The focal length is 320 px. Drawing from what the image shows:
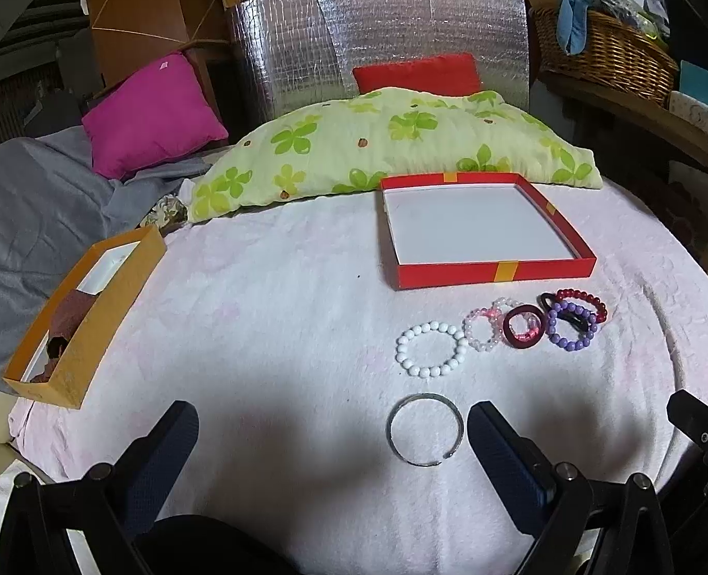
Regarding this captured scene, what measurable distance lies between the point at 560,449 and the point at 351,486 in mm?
177

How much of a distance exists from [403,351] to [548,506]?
24.1cm

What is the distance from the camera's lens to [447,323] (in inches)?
12.30

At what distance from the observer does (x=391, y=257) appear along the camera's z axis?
40.9 centimetres

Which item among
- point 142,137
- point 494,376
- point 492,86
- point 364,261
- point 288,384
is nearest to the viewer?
point 494,376

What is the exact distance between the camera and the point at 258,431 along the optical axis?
248 mm

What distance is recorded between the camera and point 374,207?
52.1 cm

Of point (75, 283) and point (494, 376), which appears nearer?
point (494, 376)

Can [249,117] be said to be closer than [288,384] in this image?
No

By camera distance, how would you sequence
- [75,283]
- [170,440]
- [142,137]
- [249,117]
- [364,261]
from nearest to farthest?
[170,440]
[364,261]
[75,283]
[142,137]
[249,117]

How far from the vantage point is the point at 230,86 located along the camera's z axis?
2.962ft

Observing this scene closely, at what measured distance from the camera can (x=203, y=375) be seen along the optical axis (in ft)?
0.975

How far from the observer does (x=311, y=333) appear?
0.324 metres

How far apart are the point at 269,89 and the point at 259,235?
0.810m

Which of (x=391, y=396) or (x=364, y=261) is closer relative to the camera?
(x=391, y=396)

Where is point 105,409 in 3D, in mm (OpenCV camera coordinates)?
(-300, 142, 274)

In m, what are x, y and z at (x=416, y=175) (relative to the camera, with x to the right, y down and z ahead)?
(0.113, -0.200, 0.533)

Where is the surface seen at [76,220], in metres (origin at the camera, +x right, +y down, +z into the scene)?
(-0.625, -0.171, 0.503)

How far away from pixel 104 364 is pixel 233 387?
23.1 cm

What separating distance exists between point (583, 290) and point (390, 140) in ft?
1.334

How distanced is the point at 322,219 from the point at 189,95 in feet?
2.006

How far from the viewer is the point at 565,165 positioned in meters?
0.514

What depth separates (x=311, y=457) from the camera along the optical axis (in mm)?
228
